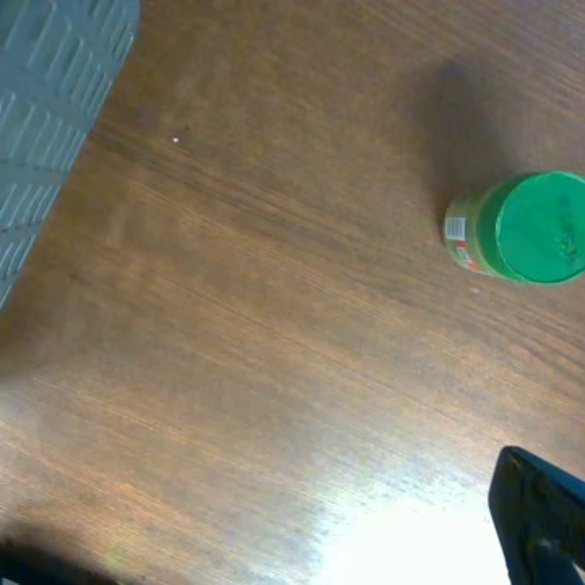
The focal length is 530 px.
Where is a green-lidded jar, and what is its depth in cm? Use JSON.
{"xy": [528, 228], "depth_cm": 30.4}
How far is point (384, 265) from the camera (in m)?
0.391
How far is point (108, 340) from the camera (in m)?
0.401
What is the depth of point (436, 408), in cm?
40.3
